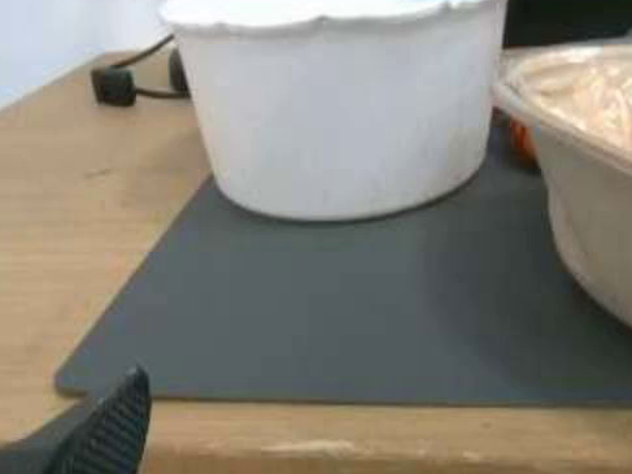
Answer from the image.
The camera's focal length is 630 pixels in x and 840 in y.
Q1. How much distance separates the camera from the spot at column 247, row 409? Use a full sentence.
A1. The depth of the spot at column 247, row 409 is 241 mm.

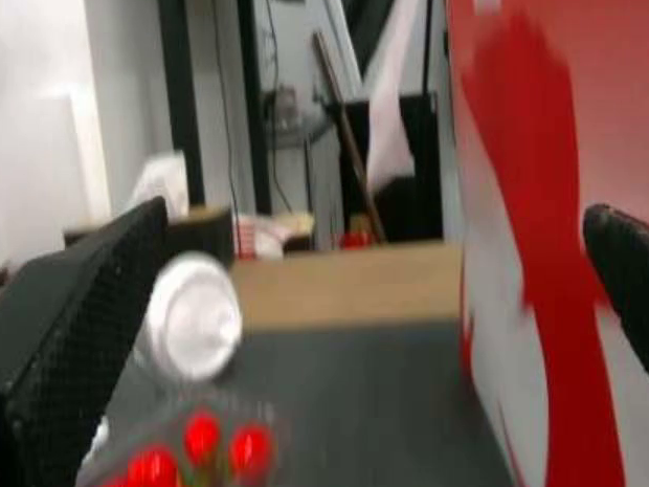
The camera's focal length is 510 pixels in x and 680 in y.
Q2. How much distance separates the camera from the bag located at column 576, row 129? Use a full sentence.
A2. The depth of the bag located at column 576, row 129 is 191 mm.

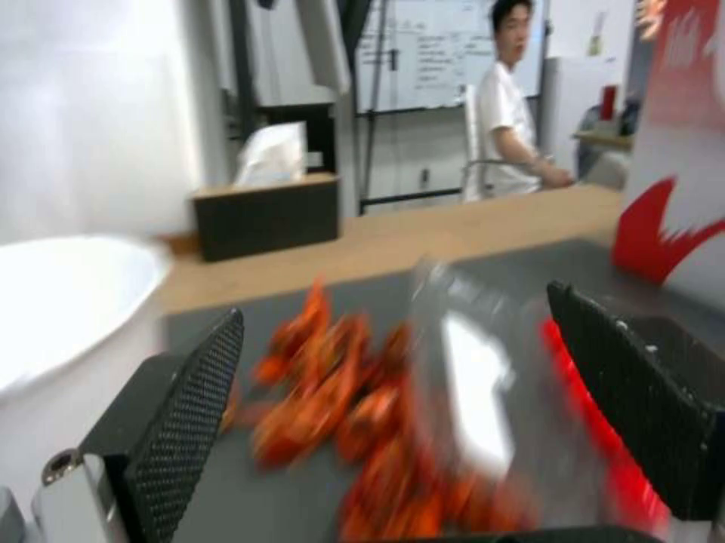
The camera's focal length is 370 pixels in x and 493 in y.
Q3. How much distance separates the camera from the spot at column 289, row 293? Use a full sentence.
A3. The depth of the spot at column 289, row 293 is 453 mm.

